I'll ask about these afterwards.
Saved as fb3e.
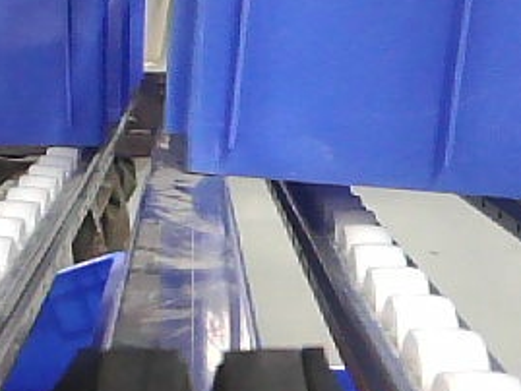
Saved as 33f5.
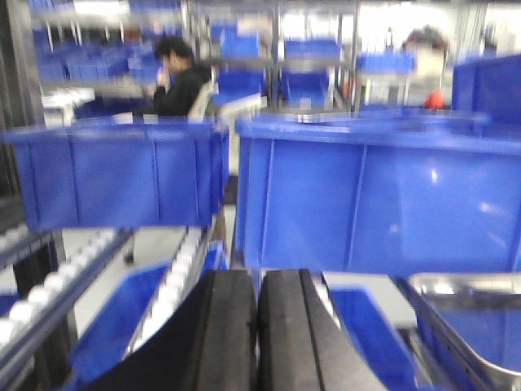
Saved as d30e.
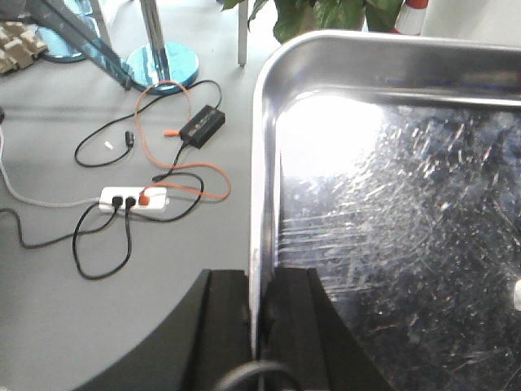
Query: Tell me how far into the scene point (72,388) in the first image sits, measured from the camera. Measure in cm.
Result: 9.5 centimetres
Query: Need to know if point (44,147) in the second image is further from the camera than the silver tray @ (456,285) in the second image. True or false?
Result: True
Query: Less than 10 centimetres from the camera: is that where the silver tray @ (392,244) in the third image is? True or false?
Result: False
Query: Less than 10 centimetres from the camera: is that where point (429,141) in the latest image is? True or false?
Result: False
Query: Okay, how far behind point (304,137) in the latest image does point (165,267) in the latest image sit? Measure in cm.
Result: 101.2 centimetres
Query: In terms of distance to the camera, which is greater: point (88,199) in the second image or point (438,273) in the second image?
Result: Point (88,199) in the second image
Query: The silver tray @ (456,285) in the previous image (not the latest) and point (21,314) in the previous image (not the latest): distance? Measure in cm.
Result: 48.5 centimetres
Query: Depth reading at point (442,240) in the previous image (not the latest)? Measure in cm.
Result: 48.2 centimetres
